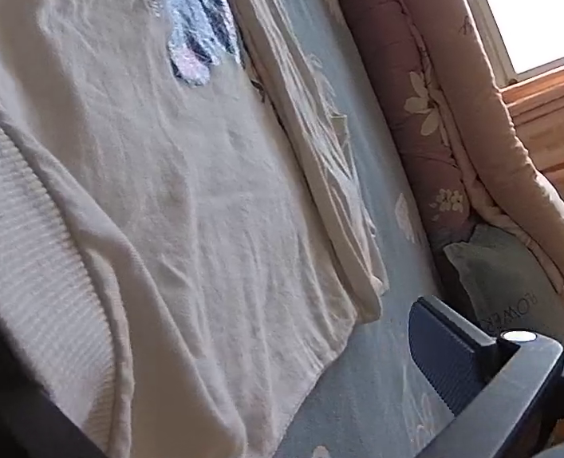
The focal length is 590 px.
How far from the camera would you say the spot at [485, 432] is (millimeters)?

Somewhere near 71 millimeters.

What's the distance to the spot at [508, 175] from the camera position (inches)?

42.2 inches from the camera.

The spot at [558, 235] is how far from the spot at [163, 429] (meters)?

Looks like 1.063 meters.

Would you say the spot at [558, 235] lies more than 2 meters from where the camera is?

no

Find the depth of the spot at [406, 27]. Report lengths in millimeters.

I'd estimate 1045 millimeters.

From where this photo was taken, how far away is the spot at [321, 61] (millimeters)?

About 641 millimeters from the camera.

